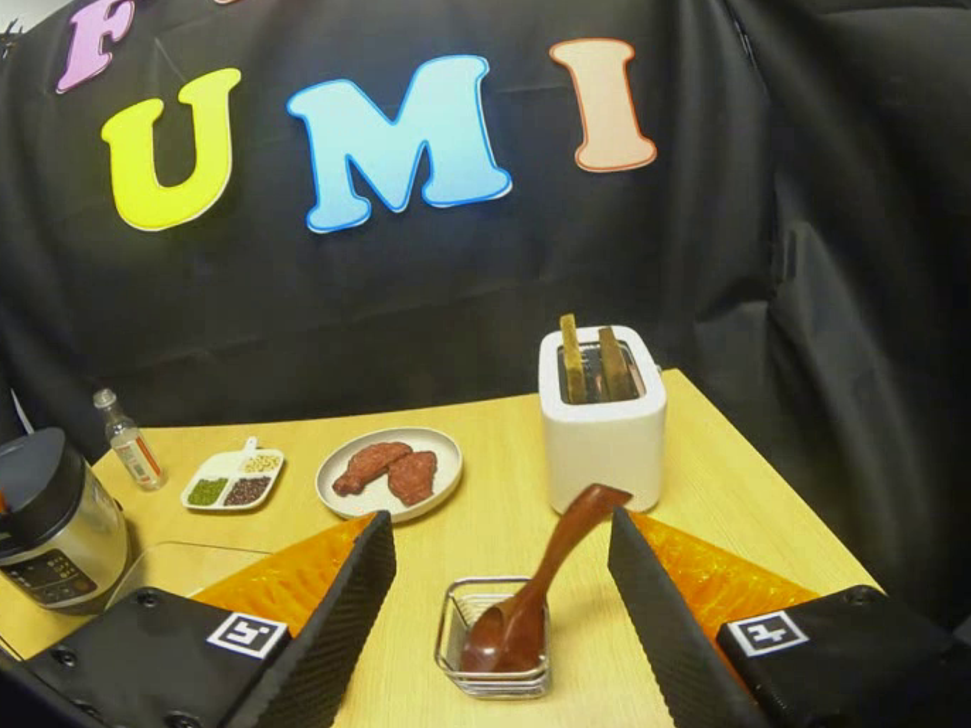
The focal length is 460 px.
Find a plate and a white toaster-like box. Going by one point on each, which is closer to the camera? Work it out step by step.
Plate: at (426, 438), depth ≈ 64.4 cm
White toaster-like box: at (603, 438), depth ≈ 41.4 cm
Compare the depths: 41.4 < 64.4
Closer to the camera: white toaster-like box
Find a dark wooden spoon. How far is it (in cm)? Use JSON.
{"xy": [503, 647], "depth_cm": 23.8}
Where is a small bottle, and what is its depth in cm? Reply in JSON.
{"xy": [125, 438], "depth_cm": 53.5}
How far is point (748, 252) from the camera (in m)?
0.86
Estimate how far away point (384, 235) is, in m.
0.79
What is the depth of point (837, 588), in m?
0.26
